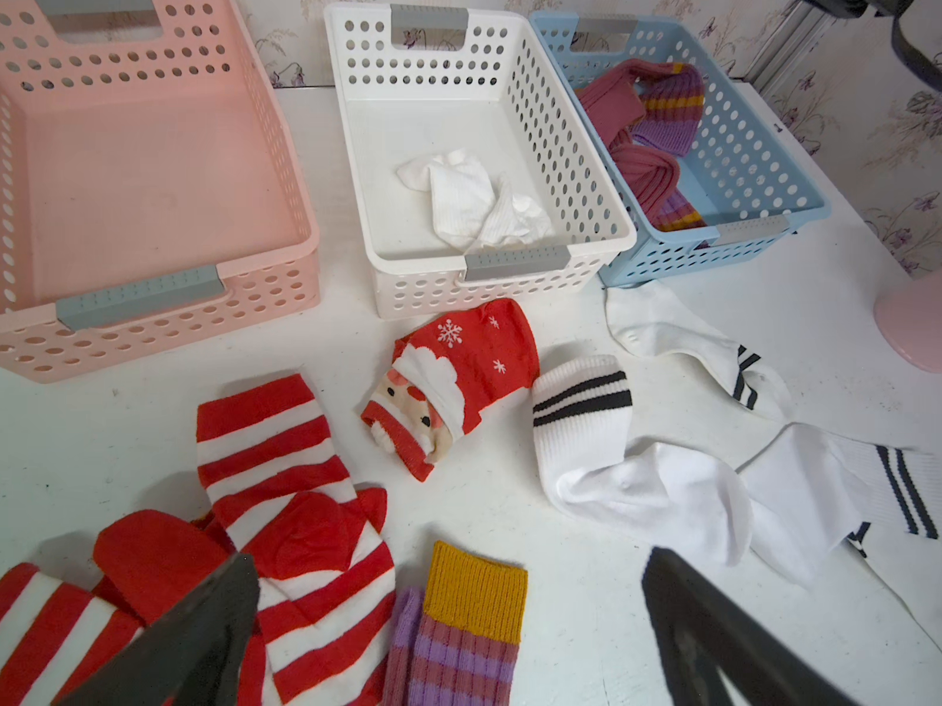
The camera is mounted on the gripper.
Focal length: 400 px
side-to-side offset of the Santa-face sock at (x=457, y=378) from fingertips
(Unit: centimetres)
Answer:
right 0.3 centimetres
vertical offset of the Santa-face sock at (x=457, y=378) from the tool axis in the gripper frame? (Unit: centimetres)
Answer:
down 6.6 centimetres
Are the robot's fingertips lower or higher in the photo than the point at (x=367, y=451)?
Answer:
lower
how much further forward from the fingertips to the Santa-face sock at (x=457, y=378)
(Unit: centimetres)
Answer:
about 19.5 centimetres
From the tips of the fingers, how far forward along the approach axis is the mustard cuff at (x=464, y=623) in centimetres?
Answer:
about 8.0 centimetres
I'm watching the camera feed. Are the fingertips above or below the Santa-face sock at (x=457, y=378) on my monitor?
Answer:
below
